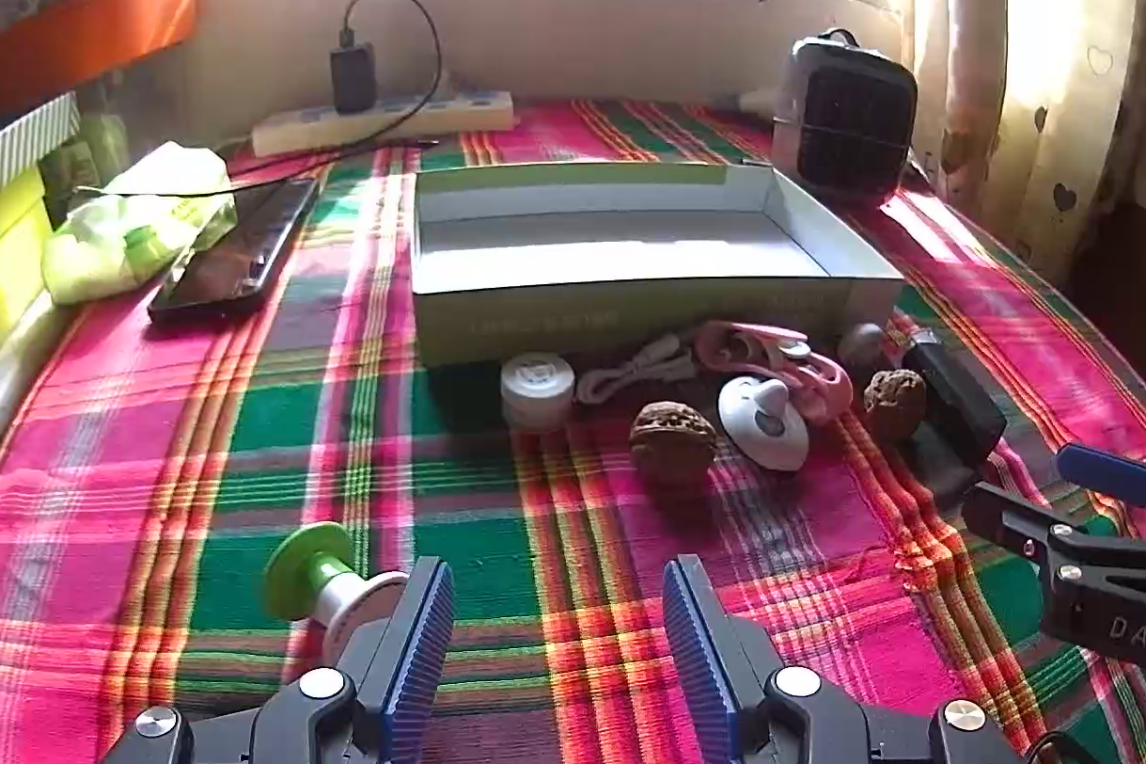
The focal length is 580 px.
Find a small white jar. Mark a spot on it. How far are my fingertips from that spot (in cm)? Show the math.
Where the fingertips would meet: at (554, 574), depth ≈ 13.1 cm
Small white jar: at (537, 390), depth ≈ 20.2 cm
Ahead = object depth − fingertip depth = 20.2 − 13.1 = 7.1 cm
Right of the fingertips ≈ -0.6 cm
Down from the fingertips ≈ -4.6 cm
Distance = √(ahead² + right² + down²) = √(7.1² + (-0.6)² + (-4.6)²) = 8.5 cm
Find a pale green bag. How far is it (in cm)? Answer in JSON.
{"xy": [134, 225], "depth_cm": 26.7}
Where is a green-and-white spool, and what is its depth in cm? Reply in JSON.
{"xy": [328, 584], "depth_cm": 13.7}
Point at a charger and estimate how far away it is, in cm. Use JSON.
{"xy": [353, 77], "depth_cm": 44.5}
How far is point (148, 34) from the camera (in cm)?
32.2
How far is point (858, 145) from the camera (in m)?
0.367
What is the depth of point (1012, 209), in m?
0.710
